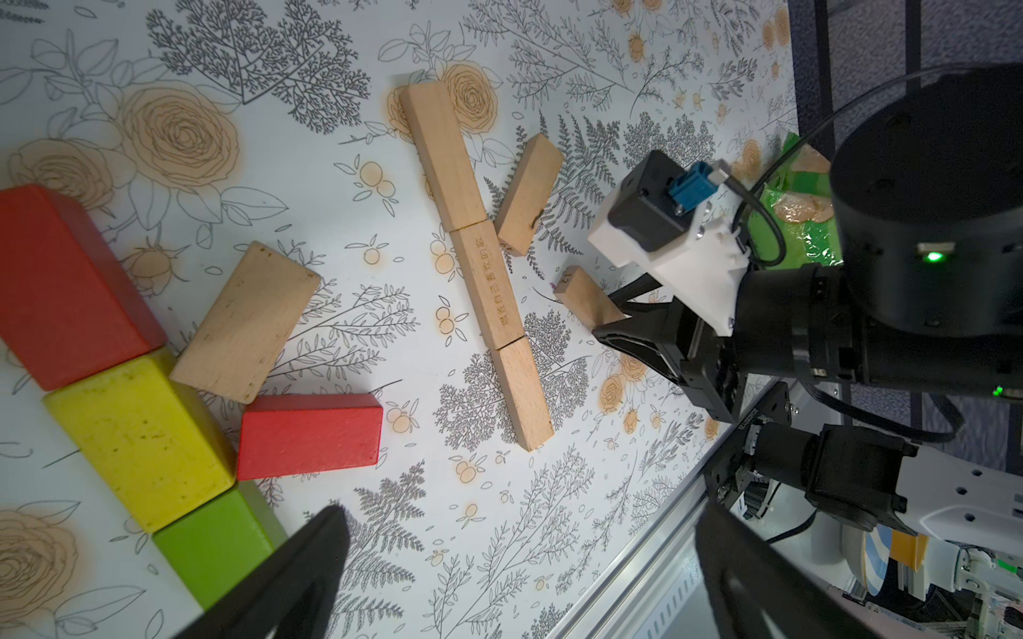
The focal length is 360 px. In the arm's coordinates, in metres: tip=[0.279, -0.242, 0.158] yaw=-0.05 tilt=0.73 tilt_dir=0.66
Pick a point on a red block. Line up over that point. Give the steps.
Red block: pixel (303, 433)
Going straight down, the gripper lands at: (383, 406)
Offset right in the picture ≈ -0.041 m
Offset up in the picture ≈ 0.000 m
Picture right, in the arm's axes = (cos(yaw), sin(yaw)) = (cos(-0.05), sin(-0.05)) = (0.999, -0.050)
Picture up, in the arm's axes = (-sin(yaw), cos(yaw)) = (0.050, 0.999)
Move = offset right × picture right + offset up × picture up = -0.041 × (0.999, -0.050) + 0.000 × (0.050, 0.999) = (-0.041, 0.002) m
Goal = tip + move = (0.279, -0.242) + (-0.041, 0.002) = (0.238, -0.240) m
Distance to move = √((-0.041)² + 0.002²) = 0.041 m
Lined up to begin with (within 0.02 m)? 0.041 ≥ 0.02, so no
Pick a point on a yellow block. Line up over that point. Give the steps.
Yellow block: pixel (144, 429)
Going straight down, the gripper lands at: (383, 406)
Offset right in the picture ≈ -0.093 m
Offset up in the picture ≈ 0.011 m, ignoring height (the point only appears below the landing spot because of the viewpoint)
Picture right, in the arm's axes = (cos(yaw), sin(yaw)) = (cos(-0.05), sin(-0.05)) = (0.999, -0.050)
Picture up, in the arm's axes = (-sin(yaw), cos(yaw)) = (0.050, 0.999)
Move = offset right × picture right + offset up × picture up = -0.093 × (0.999, -0.050) + 0.011 × (0.050, 0.999) = (-0.092, 0.016) m
Goal = tip + move = (0.279, -0.242) + (-0.092, 0.016) = (0.187, -0.226) m
Distance to move = √((-0.092)² + 0.016²) = 0.093 m
Lined up to begin with (within 0.02 m)? 0.093 ≥ 0.02, so no
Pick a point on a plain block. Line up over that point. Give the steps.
Plain block: pixel (229, 358)
Going straight down, the gripper lands at: (383, 406)
Offset right in the picture ≈ -0.068 m
Offset up in the picture ≈ 0.034 m
Picture right, in the arm's axes = (cos(yaw), sin(yaw)) = (cos(-0.05), sin(-0.05)) = (0.999, -0.050)
Picture up, in the arm's axes = (-sin(yaw), cos(yaw)) = (0.050, 0.999)
Move = offset right × picture right + offset up × picture up = -0.068 × (0.999, -0.050) + 0.034 × (0.050, 0.999) = (-0.066, 0.037) m
Goal = tip + move = (0.279, -0.242) + (-0.066, 0.037) = (0.213, -0.205) m
Distance to move = √((-0.066)² + 0.037²) = 0.076 m
Lined up to begin with (within 0.02 m)? 0.076 ≥ 0.02, so no
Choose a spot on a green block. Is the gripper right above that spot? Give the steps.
Green block: pixel (221, 540)
Going straight down, the gripper lands at: (383, 406)
Offset right in the picture ≈ -0.071 m
Offset up in the picture ≈ -0.037 m
Picture right, in the arm's axes = (cos(yaw), sin(yaw)) = (cos(-0.05), sin(-0.05)) = (0.999, -0.050)
Picture up, in the arm's axes = (-sin(yaw), cos(yaw)) = (0.050, 0.999)
Move = offset right × picture right + offset up × picture up = -0.071 × (0.999, -0.050) + (-0.037) × (0.050, 0.999) = (-0.073, -0.033) m
Goal = tip + move = (0.279, -0.242) + (-0.073, -0.033) = (0.206, -0.275) m
Distance to move = √((-0.073)² + (-0.033)²) = 0.080 m
Lined up (within 0.02 m)? 0.080 ≥ 0.02, so no
